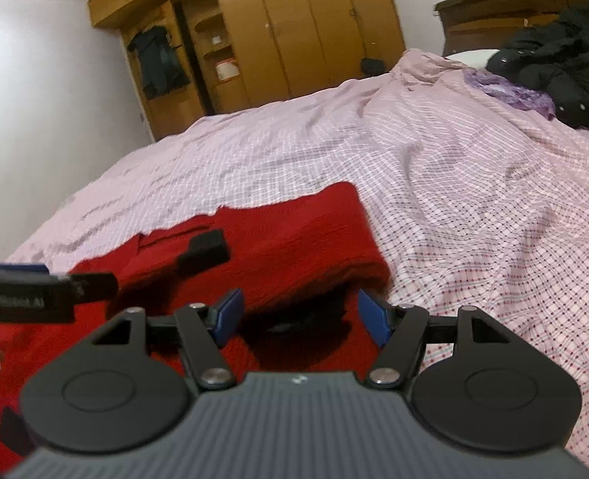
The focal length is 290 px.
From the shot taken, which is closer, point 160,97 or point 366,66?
point 366,66

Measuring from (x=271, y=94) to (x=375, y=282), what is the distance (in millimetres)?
2702

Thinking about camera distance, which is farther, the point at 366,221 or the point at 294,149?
the point at 294,149

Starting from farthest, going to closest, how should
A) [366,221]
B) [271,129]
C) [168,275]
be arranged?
[271,129]
[366,221]
[168,275]

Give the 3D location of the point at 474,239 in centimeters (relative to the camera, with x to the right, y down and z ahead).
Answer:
(15.7, 0.2, 21.9)

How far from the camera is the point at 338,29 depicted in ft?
7.021

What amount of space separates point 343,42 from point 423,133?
241.7cm

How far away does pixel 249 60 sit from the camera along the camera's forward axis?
232.0cm

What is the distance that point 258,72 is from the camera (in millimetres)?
2377

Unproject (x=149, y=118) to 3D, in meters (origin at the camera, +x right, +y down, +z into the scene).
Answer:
(-1.836, -1.488, 3.100)

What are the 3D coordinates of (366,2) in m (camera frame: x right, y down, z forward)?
(0.664, -2.195, 1.972)

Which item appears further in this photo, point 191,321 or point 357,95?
point 357,95

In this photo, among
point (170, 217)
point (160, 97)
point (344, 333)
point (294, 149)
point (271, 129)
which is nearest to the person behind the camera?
point (344, 333)

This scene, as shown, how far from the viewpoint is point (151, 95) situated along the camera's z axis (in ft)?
8.930

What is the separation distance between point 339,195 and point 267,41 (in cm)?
263.2

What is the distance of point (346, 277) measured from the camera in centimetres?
18.4

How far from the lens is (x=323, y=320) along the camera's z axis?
6.84 inches

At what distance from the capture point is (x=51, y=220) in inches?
30.71

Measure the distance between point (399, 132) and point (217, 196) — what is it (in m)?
0.340

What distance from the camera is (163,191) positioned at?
558 mm

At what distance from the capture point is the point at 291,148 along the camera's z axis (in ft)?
1.768

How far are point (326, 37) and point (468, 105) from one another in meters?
2.334

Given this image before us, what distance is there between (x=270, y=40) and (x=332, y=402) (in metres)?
2.844
